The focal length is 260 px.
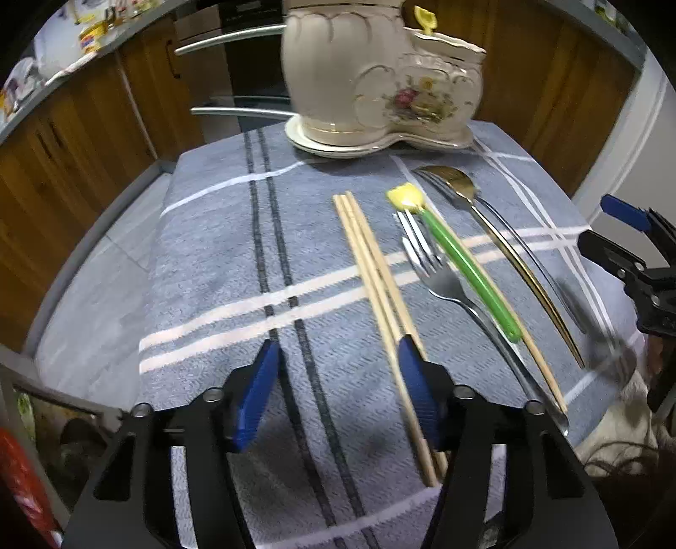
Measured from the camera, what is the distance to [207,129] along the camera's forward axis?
0.670 meters

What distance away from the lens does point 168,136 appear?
2.543 feet

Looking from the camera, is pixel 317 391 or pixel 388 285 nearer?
pixel 317 391

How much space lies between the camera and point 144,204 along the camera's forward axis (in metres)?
0.932

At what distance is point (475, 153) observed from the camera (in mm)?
232

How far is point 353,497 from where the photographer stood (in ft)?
0.297

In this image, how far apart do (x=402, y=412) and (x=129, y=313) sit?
92.0 centimetres

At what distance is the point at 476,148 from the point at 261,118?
53.3cm

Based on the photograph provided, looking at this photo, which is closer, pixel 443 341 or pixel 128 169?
pixel 443 341

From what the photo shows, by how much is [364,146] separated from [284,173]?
0.228 feet

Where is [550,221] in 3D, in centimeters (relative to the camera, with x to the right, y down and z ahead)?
(20.6, -5.6, 18.6)

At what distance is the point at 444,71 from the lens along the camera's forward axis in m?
0.138

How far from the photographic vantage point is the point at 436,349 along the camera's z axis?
13.0 cm

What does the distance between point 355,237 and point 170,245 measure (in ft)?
0.445

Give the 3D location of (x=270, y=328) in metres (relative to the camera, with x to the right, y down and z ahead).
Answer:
(-0.037, 0.026, 0.135)

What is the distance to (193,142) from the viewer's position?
754 mm

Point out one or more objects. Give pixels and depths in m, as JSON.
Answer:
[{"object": "cloth", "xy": [220, 262], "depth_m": 0.155}, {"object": "chopsticks", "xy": [380, 292], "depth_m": 0.147}]

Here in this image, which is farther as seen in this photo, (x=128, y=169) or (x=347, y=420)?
(x=128, y=169)
